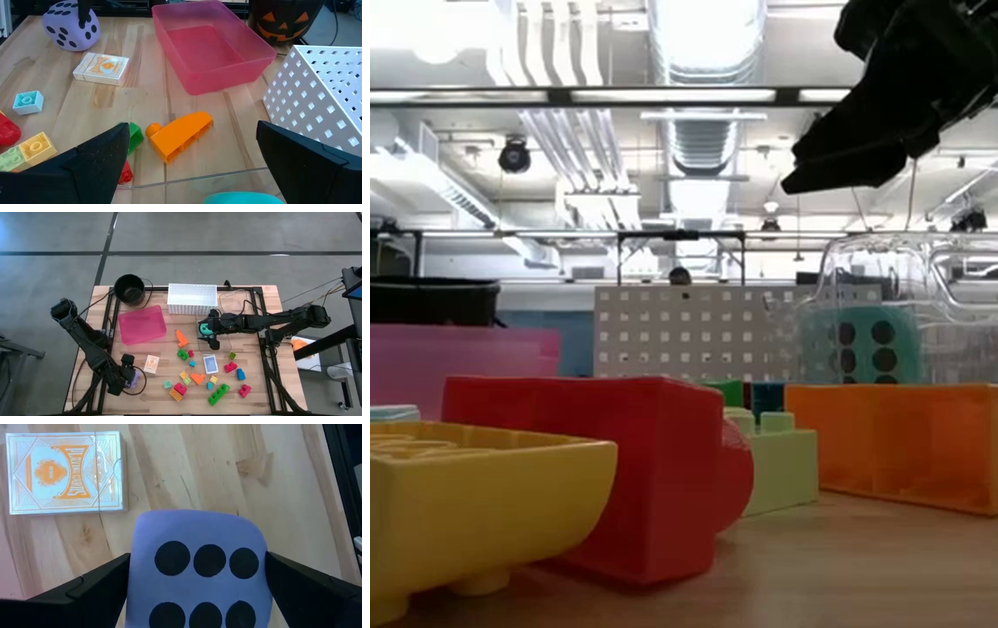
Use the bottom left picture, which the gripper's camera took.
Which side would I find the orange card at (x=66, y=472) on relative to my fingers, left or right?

Left

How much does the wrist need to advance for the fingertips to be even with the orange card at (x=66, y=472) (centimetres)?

5.0 cm

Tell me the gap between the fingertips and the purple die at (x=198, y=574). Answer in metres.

0.011 m

